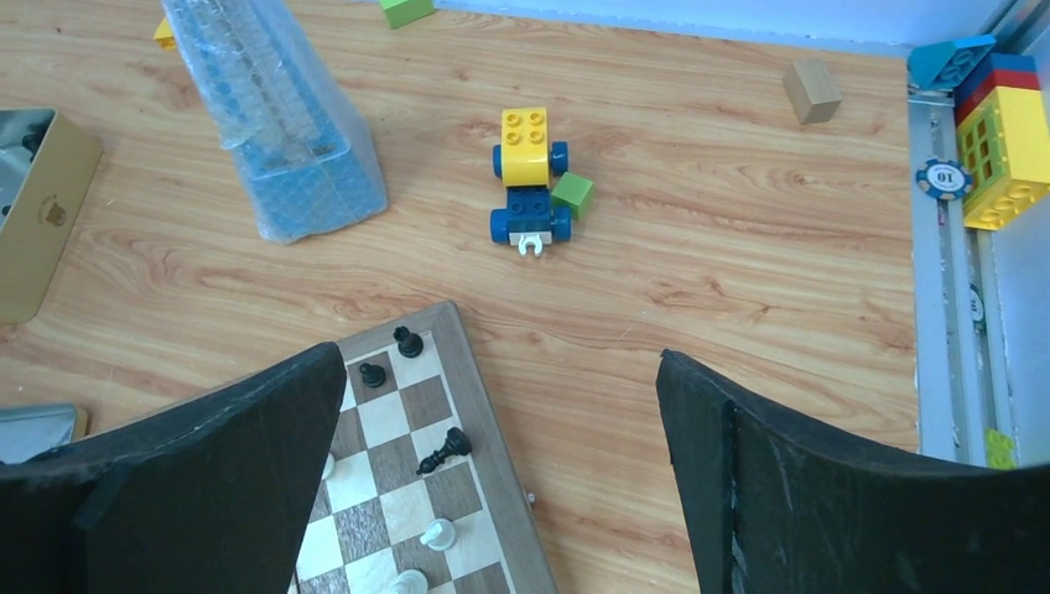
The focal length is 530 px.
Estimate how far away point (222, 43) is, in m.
0.321
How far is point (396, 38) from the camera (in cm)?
54.3
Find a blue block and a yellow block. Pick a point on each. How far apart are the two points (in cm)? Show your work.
Blue block: at (942, 62), depth: about 45.3 cm
Yellow block: at (523, 130), depth: about 36.8 cm
Difference across the image: about 37.2 cm
Depth difference = 45.3 - 36.8 = 8.5 cm
Distance = sqrt(difference across the image^2 + depth difference^2) = sqrt(37.2^2 + 8.5^2) = 38.2 cm
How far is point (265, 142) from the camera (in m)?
0.369
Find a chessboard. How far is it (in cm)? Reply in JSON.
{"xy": [377, 506], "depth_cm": 32.9}
